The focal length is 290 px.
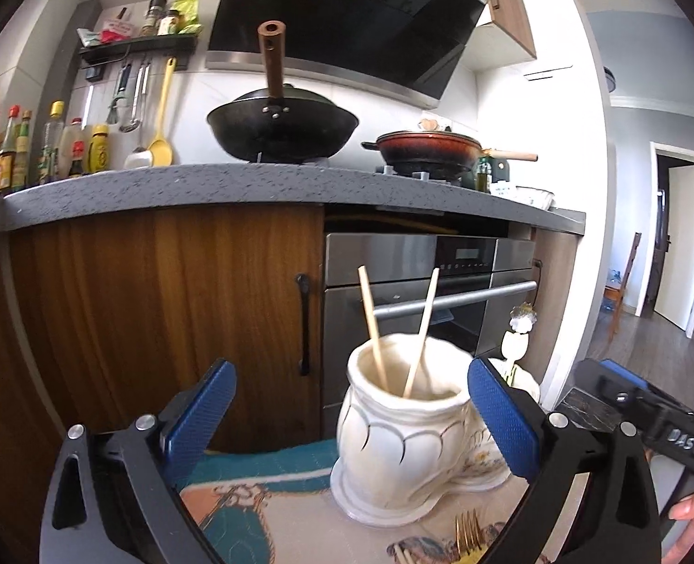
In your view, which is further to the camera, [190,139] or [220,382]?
[190,139]

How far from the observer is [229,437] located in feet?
1.263

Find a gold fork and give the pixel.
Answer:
(467,536)

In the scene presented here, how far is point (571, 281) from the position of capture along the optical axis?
88.1 cm

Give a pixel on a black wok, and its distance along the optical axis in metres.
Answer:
[283, 126], 0.479 metres

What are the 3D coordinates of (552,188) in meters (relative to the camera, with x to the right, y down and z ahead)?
(0.835, -0.379, 0.901)

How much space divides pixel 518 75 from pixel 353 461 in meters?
1.517

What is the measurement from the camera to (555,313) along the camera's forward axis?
0.866 m

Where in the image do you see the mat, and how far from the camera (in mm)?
(278, 513), 182 mm

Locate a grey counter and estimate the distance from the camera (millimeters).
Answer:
(260, 186), 295 millimeters

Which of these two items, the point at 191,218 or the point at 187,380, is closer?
the point at 191,218

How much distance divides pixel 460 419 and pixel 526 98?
1381mm

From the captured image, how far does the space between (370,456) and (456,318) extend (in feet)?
1.497

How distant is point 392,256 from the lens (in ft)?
1.432

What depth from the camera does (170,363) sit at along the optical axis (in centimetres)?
31.9

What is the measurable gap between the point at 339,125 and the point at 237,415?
1.927 feet

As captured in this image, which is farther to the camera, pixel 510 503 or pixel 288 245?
pixel 288 245

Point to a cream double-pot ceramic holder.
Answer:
[399, 448]

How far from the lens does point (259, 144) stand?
20.09 inches

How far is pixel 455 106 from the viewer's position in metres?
1.098

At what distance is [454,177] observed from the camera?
0.756 metres

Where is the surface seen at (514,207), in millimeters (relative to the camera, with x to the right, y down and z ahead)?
(356, -159, 521)
